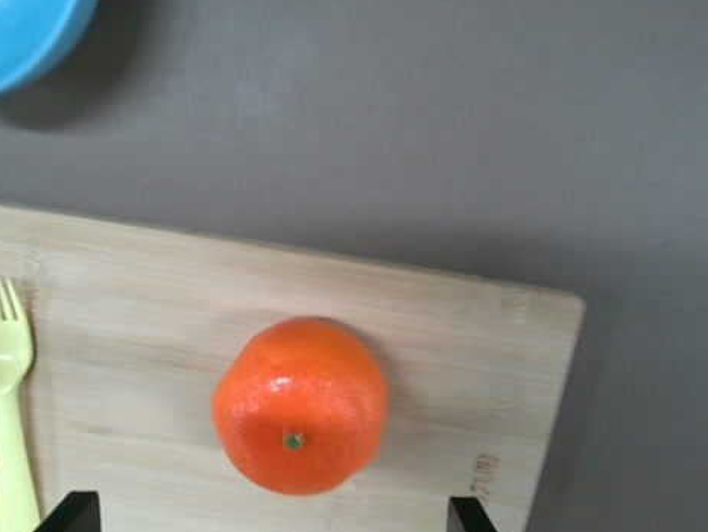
What's the difference between how far pixel (63, 254) is and how far the orange at (300, 408) is from the camera?
(a) 1.2 centimeters
(b) 4.4 centimeters
(c) 0.6 centimeters
(d) 2.3 centimeters
=> b
How far is pixel (579, 453) from me, looking through this camera?
(a) 16.4 centimeters
(b) 104.7 centimeters
(c) 30.4 centimeters
(d) 56.4 centimeters
=> c
Are the camera and pixel (456, 221) separated by more than 60 centimeters?
(a) No
(b) Yes
=> a
Now find how far the orange at (300, 408) is from pixel (242, 430).
(a) 1.4 centimeters
(b) 2.6 centimeters
=> b
